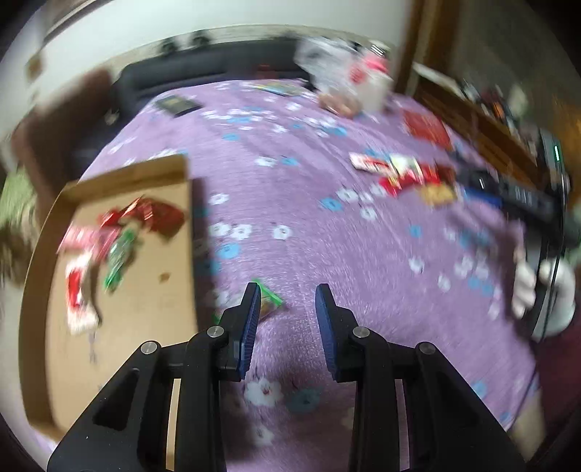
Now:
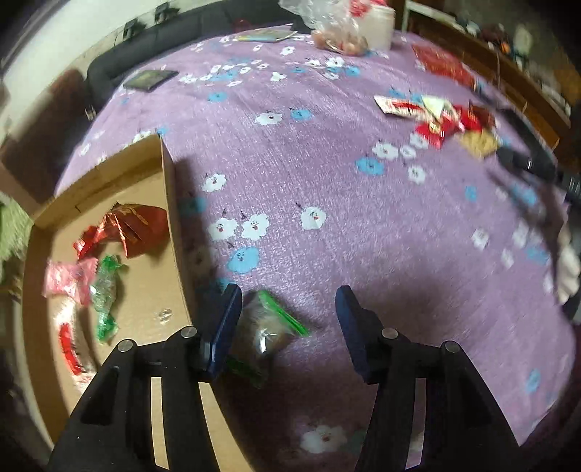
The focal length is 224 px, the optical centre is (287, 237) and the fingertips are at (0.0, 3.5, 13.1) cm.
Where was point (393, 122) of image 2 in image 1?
[361, 174]
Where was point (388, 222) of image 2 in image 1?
[336, 242]
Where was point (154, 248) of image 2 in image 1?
[166, 233]
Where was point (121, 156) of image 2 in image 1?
[154, 164]
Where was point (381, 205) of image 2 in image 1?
[333, 231]
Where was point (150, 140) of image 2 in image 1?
[177, 158]
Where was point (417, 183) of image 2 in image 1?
[367, 220]
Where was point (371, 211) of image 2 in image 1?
[324, 233]
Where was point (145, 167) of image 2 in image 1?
[169, 177]
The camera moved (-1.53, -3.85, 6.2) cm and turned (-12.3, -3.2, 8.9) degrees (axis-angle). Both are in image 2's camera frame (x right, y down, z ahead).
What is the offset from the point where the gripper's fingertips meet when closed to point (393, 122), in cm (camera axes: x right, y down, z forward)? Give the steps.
Match in image 1: (361, 174)
Lens distortion: too large to triangulate
Depth ≈ 19.6 cm
Right of the camera ≈ 11.2 cm
Down from the camera ≈ -12.3 cm
From the fingertips = (right, down, depth) − fingertips = (11.2, -12.3, 19.6) − (0.0, 3.5, 13.1) = (11.2, -15.8, 6.5) cm
Between the fingers? no
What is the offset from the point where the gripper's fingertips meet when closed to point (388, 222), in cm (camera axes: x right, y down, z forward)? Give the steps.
Match in image 1: (336, 242)
Lens distortion: too large to triangulate
Depth ≈ 14.9 cm
Right of the camera ≈ 7.2 cm
Down from the camera ≈ -1.1 cm
From the fingertips = (right, down, depth) − fingertips = (7.2, -1.1, 14.9) − (0.0, 3.5, 13.1) = (7.2, -4.6, 1.8) cm
Between the fingers? no
